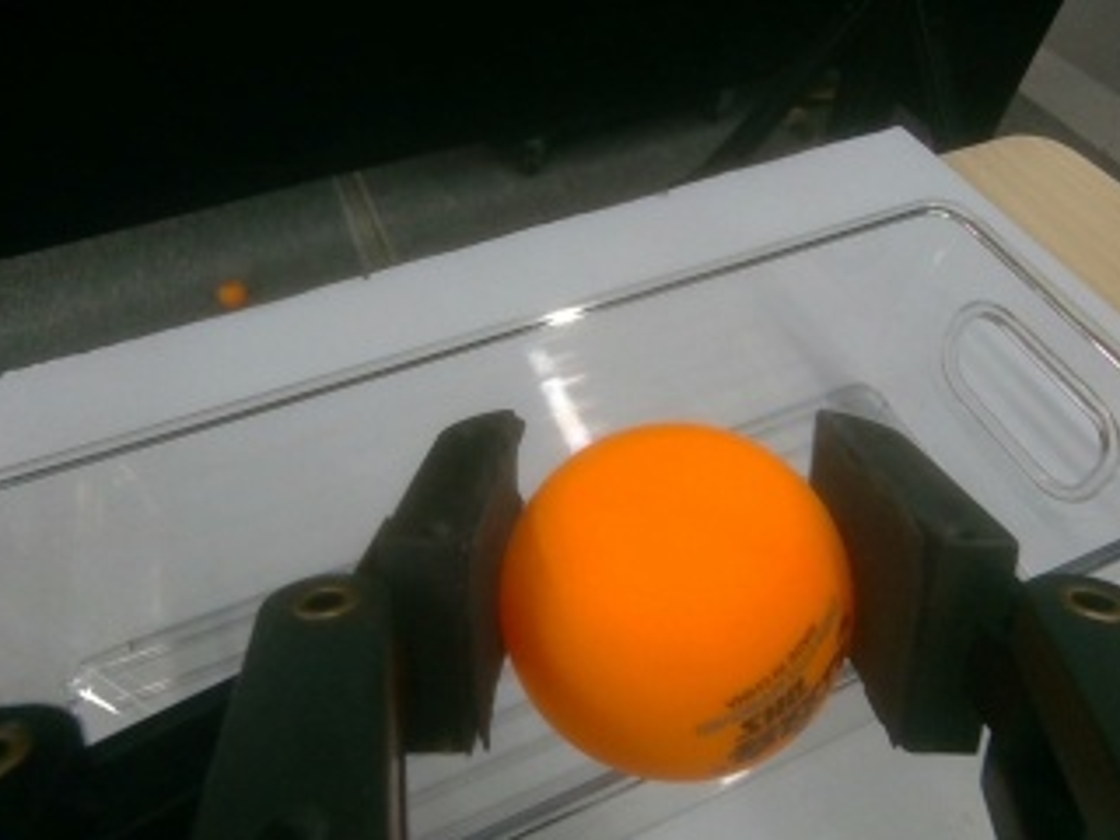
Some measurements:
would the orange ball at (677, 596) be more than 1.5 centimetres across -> yes
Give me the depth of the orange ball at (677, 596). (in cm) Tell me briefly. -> Roughly 7.6 centimetres.
